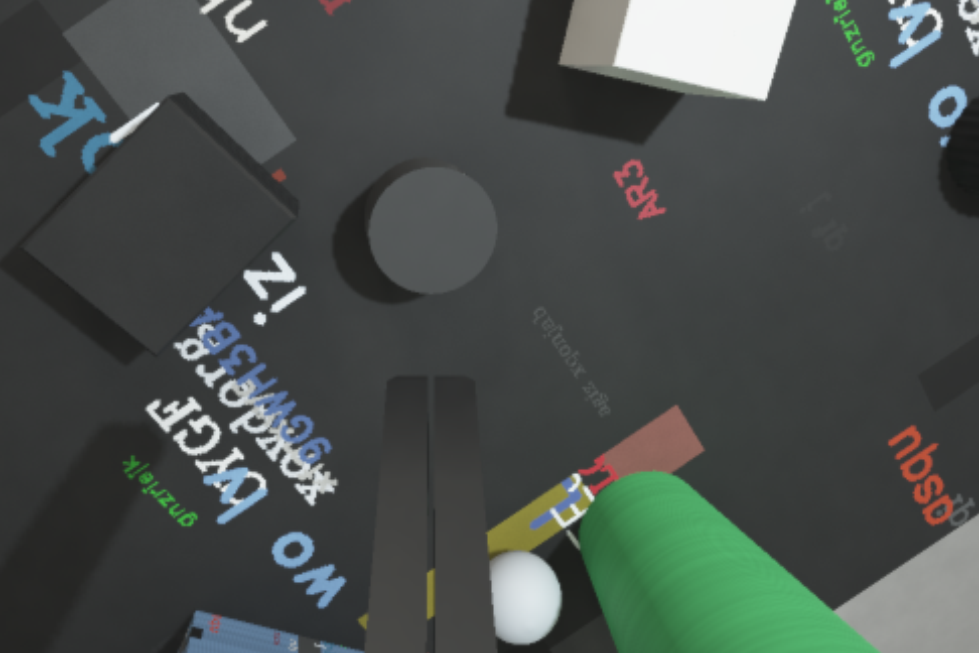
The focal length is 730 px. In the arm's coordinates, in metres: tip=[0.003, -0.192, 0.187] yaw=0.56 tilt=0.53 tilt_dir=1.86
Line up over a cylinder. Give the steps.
Cylinder: at (430, 226)
Where the gripper would land: (375, 232)
Offset right in the image ≈ 0.016 m
Offset up in the image ≈ 0.002 m
Image right, in the arm's axes = (cos(yaw), sin(yaw)) = (cos(0.56), sin(0.56)) = (0.847, 0.531)
Image up, in the arm's axes = (-sin(yaw), cos(yaw)) = (-0.531, 0.847)
Move = offset right · image right + offset up · image up = 0.016 · (0.847, 0.531) + 0.002 · (-0.531, 0.847) = (0.012, 0.010) m
Goal = tip + move = (0.003, -0.192) + (0.012, 0.010) = (0.015, -0.182) m
Distance to move = √(0.012² + 0.010²) = 0.016 m
Lined up before moving (within 0.02 m)? 0.016 < 0.02, so yes
